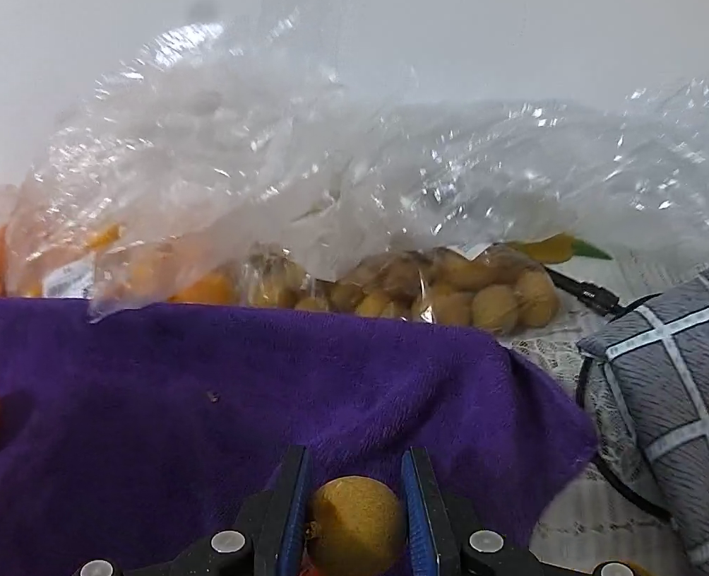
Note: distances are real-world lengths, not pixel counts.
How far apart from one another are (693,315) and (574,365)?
62 millimetres

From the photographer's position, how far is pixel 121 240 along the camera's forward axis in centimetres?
21.9

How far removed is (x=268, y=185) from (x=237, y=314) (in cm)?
6.1

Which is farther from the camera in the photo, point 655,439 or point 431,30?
point 431,30

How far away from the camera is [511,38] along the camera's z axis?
0.570 feet

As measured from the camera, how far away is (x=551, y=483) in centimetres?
14.1

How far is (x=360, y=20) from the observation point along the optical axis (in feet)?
0.501

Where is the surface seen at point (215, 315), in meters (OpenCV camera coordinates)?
(-0.060, 0.011, 0.181)

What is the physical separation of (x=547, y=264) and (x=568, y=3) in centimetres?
15.4

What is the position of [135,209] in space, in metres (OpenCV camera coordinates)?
(-0.123, -0.048, 0.223)

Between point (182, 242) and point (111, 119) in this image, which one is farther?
point (111, 119)

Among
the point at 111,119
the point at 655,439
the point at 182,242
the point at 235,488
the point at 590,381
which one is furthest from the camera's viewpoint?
the point at 111,119

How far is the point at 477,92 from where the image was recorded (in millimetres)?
181

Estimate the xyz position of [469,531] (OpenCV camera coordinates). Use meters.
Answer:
(0.024, 0.049, 0.076)

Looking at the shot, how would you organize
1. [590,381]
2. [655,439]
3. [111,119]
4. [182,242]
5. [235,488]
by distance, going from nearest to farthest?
1. [655,439]
2. [235,488]
3. [590,381]
4. [182,242]
5. [111,119]

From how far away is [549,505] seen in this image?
13.9cm

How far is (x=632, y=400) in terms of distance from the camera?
0.137 metres

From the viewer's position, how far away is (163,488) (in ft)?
0.496

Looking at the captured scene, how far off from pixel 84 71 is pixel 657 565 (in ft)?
1.361

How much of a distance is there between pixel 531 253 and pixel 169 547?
23.7cm

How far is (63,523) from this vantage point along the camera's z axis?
0.139 metres

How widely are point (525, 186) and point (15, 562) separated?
0.857 feet
